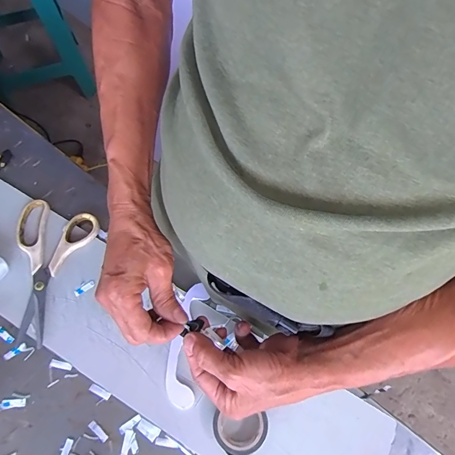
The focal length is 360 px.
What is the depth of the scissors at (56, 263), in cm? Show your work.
Edge pixels: (84, 213), (16, 347)
Actual size across the line of sight ≈ 18.9 cm
Size in the image = √((84 - 16)² + (347 - 213)²) = 150 px
Distance from the camera = focal length · actual size / size in the image = 360 · 18.9 / 150 = 45.4 cm
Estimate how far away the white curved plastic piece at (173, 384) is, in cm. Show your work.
Edge pixels: (195, 284), (178, 408)
Actual size across the line of sight ≈ 14.8 cm
Size in the image = √((195 - 178)² + (408 - 284)²) = 125 px
Distance from the camera = focal length · actual size / size in the image = 360 · 14.8 / 125 = 42.6 cm
